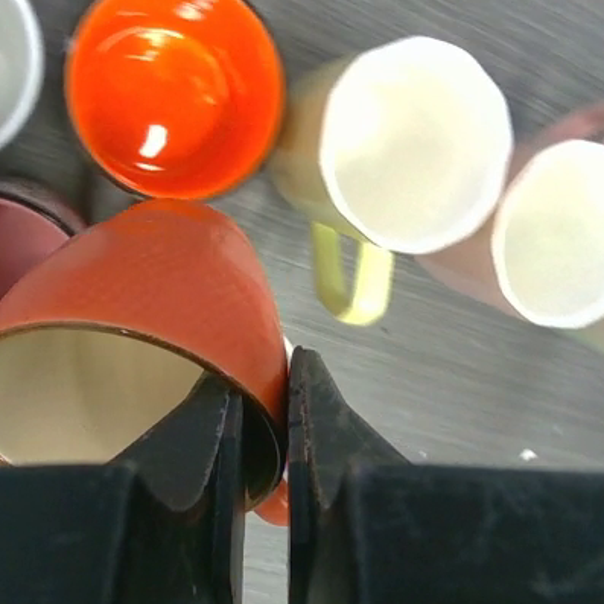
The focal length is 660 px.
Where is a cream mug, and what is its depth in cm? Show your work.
Position in the image: (393, 149)
Edges: (355, 55), (432, 250)
Apparent size = sqrt((432 - 355)^2 + (250 - 55)^2) = 210 px
Physical size ≈ 8.2 cm
Distance from the camera = focal length * physical size / apparent size = 660 * 8.2 / 210 = 25.8 cm
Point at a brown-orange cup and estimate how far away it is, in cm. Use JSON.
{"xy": [142, 312], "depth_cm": 10.6}
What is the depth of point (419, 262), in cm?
37.3
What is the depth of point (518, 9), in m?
0.381
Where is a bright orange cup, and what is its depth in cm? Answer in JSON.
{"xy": [172, 69], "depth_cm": 32.2}
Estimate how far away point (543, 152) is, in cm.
27.3
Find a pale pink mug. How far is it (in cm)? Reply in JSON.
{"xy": [549, 260], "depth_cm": 30.3}
